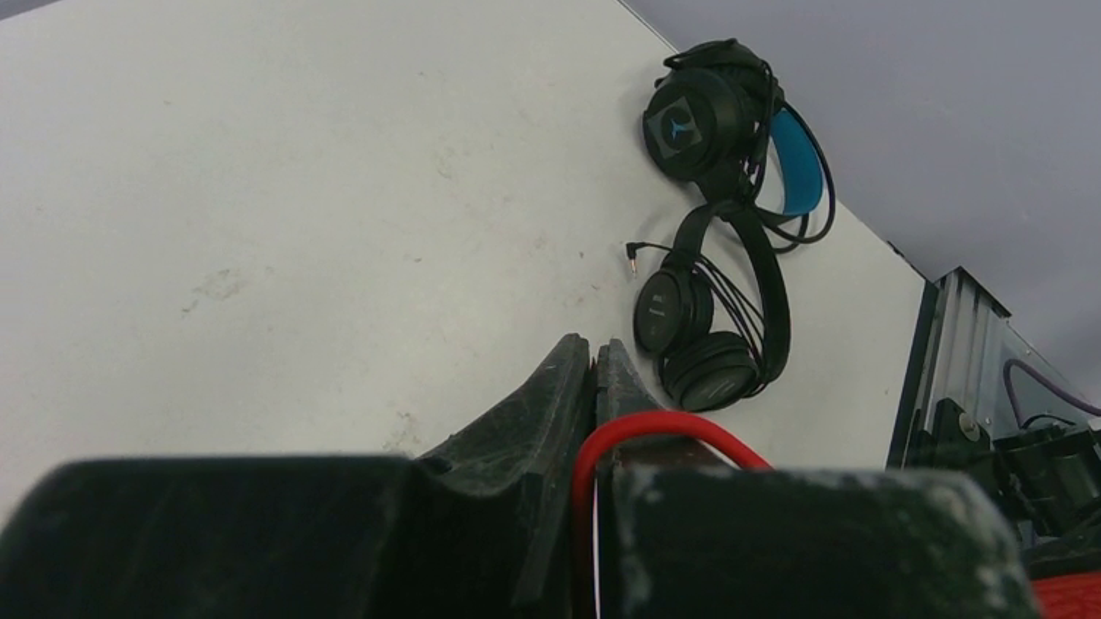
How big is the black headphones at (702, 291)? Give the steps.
True size ≈ 13.7 cm
Edges: (677, 232), (748, 396)
Apparent size = sqrt((748 - 677)^2 + (396 - 232)^2) = 179 px
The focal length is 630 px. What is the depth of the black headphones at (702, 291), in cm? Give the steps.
Depth = focal length * true size / apparent size = 630 * 13.7 / 179 = 48.2 cm
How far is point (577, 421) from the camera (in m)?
0.11
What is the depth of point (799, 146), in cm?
66.8
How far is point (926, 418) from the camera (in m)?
0.64
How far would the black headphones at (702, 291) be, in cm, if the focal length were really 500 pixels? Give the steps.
Depth = focal length * true size / apparent size = 500 * 13.7 / 179 = 38.3 cm
